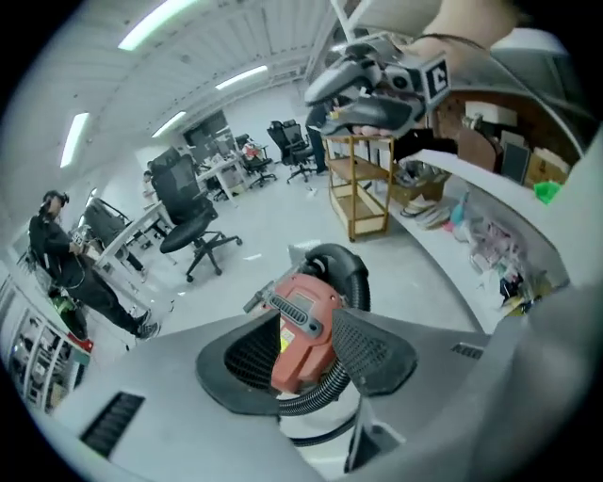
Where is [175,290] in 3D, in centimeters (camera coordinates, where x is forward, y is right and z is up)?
(111.8, -132.7, -50.5)

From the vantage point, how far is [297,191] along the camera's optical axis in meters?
2.073

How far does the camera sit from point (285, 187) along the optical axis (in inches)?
94.10

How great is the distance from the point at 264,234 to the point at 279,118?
4.556m

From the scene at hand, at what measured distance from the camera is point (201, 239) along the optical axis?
47.79 inches

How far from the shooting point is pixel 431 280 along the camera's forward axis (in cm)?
63.5

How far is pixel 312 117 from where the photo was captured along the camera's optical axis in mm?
1805

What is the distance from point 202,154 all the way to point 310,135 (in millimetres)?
2055

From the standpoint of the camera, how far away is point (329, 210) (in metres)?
1.442

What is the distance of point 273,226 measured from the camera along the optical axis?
149.2 centimetres

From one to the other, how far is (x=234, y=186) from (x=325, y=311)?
3.486 meters

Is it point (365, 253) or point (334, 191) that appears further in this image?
point (334, 191)

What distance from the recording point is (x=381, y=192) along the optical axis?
108.3 centimetres

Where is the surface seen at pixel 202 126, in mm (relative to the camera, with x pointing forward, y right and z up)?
(3547, -3638, 4017)

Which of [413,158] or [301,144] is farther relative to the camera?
[301,144]

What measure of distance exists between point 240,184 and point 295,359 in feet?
11.486

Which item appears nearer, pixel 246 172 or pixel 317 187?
pixel 317 187

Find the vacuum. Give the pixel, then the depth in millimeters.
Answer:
(300,321), 260 millimeters

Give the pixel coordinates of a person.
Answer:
[66, 268]
